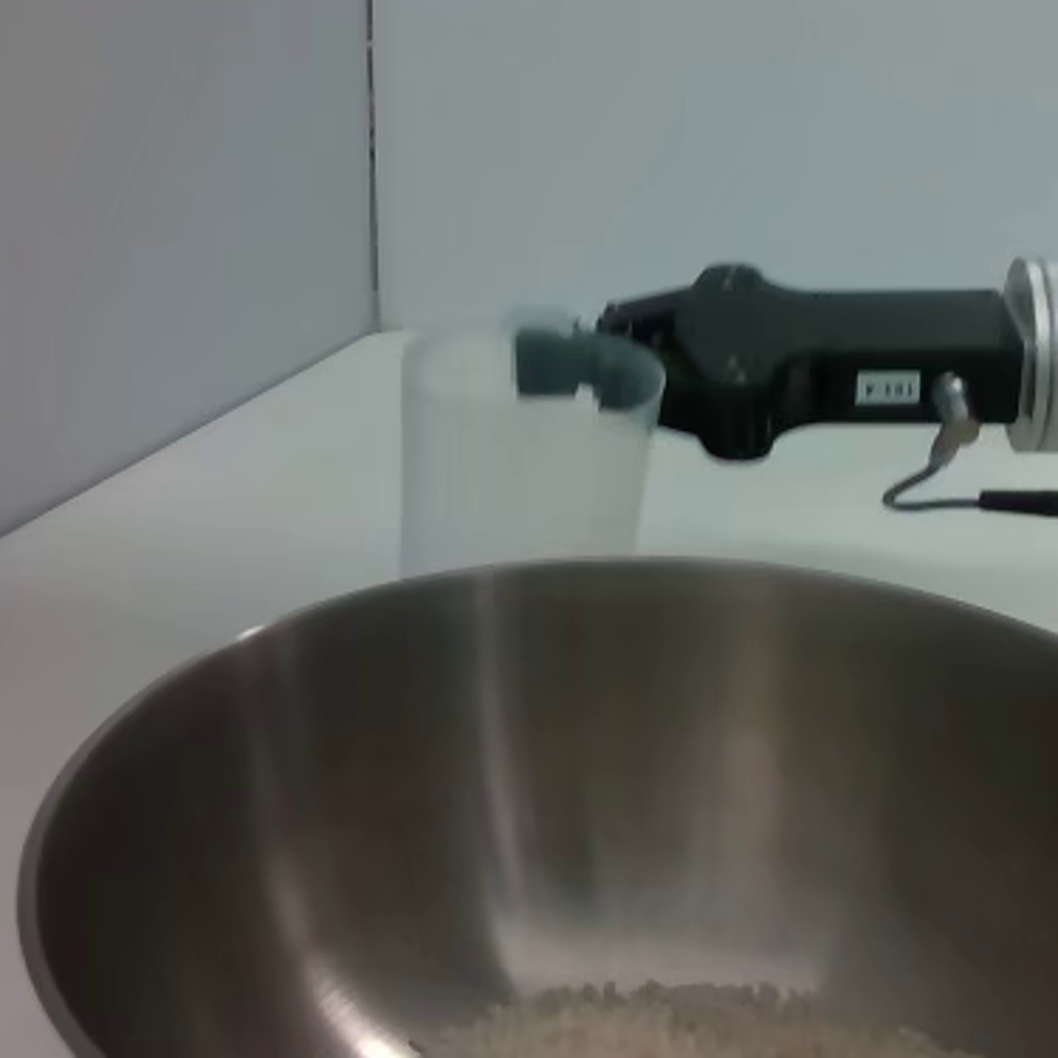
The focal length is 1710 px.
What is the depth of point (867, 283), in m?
0.850
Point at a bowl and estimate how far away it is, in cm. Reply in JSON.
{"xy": [435, 802], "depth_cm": 38.9}
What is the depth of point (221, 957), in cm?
33.6
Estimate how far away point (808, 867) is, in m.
0.396
